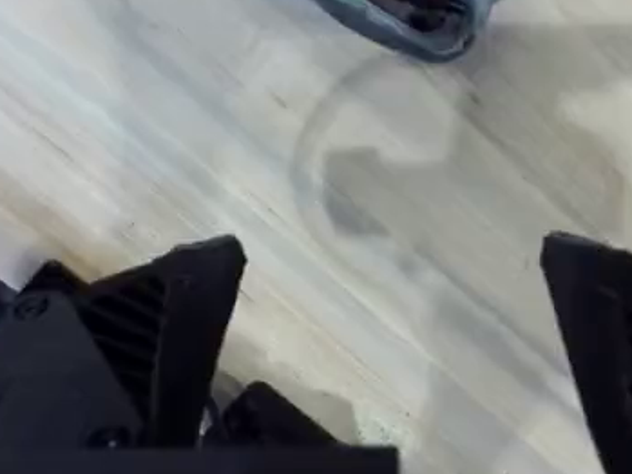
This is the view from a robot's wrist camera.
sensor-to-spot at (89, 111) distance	464 mm
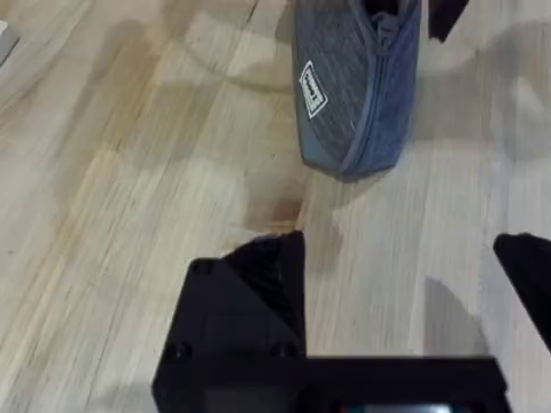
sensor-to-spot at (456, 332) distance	274 mm
